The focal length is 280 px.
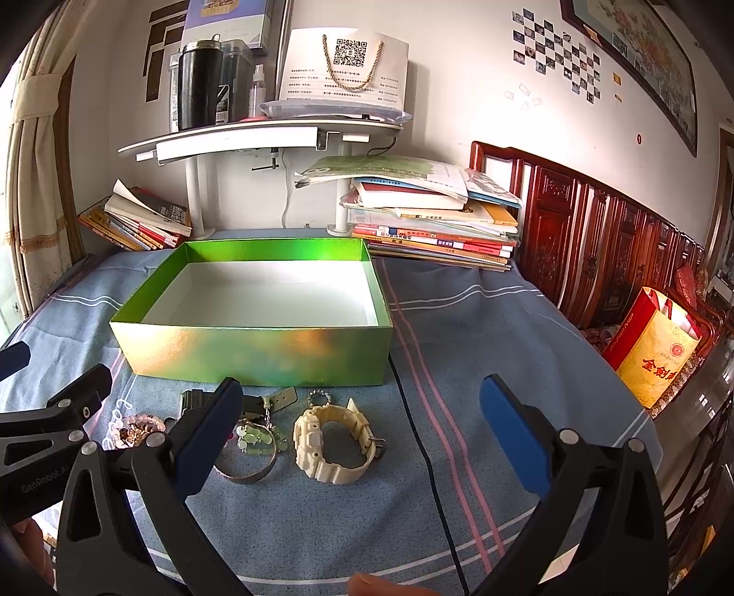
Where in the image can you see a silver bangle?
(250, 477)

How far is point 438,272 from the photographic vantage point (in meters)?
0.45

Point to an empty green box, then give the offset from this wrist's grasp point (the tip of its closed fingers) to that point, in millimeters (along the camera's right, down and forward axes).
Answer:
(257, 353), offset (-90, 10, 96)

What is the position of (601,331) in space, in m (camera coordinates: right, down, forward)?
(1.074, 0.149, 0.930)

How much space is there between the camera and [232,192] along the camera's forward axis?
60.4cm

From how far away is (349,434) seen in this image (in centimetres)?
21.7

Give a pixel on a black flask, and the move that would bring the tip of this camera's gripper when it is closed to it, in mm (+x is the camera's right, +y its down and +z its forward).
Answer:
(199,85), offset (-251, -362, 154)

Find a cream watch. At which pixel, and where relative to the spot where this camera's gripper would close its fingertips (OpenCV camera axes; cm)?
(332, 442), offset (-2.6, 8.2, 8.1)

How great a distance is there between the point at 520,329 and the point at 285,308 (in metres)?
0.33

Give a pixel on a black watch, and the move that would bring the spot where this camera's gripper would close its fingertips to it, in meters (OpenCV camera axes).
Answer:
(195,399), offset (-0.138, 0.046, 0.063)

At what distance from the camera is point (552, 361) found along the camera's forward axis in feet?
0.98

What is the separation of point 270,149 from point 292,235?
215 millimetres

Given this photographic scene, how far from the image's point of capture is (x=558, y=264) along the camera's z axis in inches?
31.09

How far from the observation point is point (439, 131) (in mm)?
593

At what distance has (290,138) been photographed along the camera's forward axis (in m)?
0.32

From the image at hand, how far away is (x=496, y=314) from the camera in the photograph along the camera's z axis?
38.1cm

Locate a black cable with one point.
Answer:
[425, 454]

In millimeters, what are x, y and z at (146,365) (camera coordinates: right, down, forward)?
(-222, 69, 221)

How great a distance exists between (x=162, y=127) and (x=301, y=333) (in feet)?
2.22

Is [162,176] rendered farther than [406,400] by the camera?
Yes

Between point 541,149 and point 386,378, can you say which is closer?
point 386,378

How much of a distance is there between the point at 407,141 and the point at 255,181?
0.38 m

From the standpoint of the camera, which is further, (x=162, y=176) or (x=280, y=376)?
(x=162, y=176)
